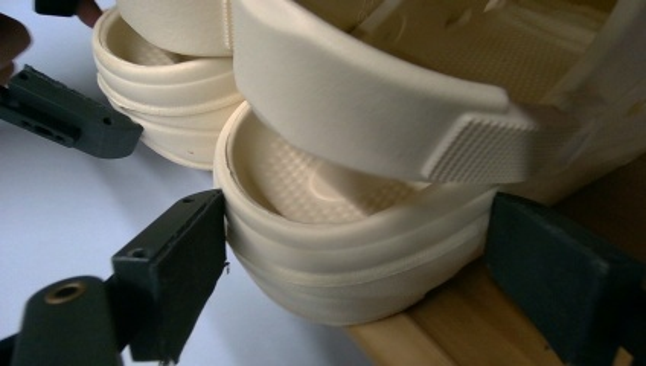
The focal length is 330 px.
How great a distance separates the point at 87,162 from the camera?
0.620 feet

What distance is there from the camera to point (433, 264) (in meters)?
0.09

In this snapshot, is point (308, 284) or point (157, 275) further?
point (308, 284)

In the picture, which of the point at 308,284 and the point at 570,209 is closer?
the point at 308,284

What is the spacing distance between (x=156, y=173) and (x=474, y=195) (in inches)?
6.36

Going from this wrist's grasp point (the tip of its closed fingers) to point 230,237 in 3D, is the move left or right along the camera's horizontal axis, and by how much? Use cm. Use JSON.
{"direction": "left", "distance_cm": 3.5}

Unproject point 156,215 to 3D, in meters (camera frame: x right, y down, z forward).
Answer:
(-0.083, 0.016, 0.165)

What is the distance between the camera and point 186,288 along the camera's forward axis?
7.3 centimetres

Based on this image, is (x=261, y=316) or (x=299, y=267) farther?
(x=261, y=316)

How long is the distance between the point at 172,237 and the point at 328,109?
42 millimetres

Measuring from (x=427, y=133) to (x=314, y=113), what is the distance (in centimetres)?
2.1

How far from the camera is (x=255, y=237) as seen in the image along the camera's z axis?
0.09 metres

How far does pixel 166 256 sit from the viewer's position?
0.212 feet

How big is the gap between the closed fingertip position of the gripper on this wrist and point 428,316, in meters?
0.06

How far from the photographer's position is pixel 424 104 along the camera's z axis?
0.05 m

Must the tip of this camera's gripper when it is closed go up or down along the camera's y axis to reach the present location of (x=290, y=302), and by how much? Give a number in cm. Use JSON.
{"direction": "down", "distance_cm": 2.8}

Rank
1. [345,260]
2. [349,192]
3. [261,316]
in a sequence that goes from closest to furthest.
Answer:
[345,260]
[349,192]
[261,316]

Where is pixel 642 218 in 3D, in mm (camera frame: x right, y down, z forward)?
(136, 15, 140)

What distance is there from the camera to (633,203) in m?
0.14

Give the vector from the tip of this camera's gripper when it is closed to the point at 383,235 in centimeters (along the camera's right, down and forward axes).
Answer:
(0.6, 0.6, -3.2)

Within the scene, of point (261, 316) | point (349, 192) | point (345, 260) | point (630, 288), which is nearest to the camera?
point (630, 288)

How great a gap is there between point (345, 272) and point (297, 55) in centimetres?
5.2

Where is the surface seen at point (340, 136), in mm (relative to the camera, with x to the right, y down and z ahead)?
(3, -8, 60)

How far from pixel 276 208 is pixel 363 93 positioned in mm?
62

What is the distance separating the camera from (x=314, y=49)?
60mm

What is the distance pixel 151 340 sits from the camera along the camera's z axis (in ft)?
0.21

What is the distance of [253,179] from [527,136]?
0.08m
